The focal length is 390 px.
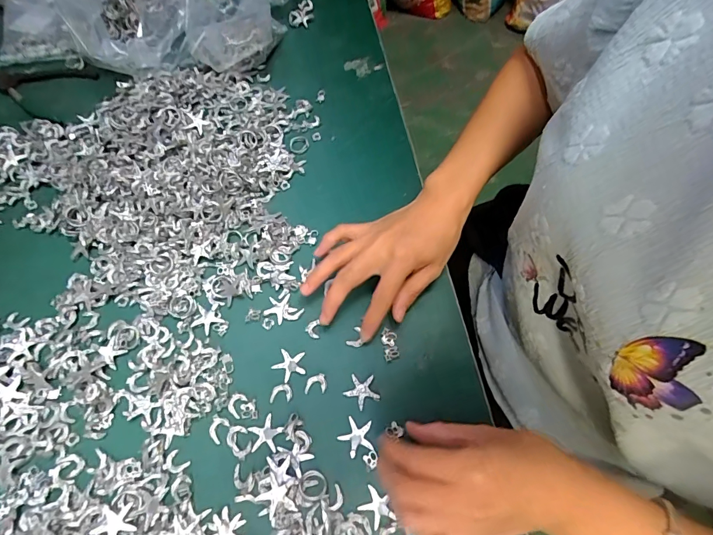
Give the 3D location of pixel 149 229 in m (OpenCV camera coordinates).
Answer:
(-0.202, -0.037, 0.386)

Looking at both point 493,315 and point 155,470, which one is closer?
point 155,470

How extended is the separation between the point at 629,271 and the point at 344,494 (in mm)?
245

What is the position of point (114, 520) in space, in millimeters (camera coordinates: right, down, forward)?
(-175, 183, 286)

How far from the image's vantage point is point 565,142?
23.7 centimetres

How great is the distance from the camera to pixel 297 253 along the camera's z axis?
0.39 metres

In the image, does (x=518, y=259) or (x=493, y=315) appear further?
(x=493, y=315)

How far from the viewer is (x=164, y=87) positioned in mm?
467

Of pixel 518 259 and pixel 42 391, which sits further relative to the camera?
pixel 42 391

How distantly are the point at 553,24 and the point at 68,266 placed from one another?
49.9 centimetres

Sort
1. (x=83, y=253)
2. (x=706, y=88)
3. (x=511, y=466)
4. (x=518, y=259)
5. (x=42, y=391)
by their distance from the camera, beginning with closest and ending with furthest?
(x=706, y=88)
(x=511, y=466)
(x=518, y=259)
(x=42, y=391)
(x=83, y=253)

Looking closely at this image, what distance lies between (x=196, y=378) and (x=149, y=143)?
264 millimetres

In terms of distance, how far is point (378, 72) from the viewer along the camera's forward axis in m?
0.49

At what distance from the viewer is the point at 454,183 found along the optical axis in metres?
0.35

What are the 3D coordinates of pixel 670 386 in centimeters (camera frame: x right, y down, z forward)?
(15.0, 5.7, 18.8)

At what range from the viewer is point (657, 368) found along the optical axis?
19.1 centimetres

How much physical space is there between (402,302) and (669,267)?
18.9 cm

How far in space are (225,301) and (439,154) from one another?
50.66 inches

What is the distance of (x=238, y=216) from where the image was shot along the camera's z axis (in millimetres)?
401

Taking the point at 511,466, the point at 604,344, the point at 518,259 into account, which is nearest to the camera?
the point at 604,344

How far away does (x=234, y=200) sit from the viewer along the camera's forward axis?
1.320ft

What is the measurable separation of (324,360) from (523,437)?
163 millimetres

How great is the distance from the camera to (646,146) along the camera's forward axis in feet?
0.65
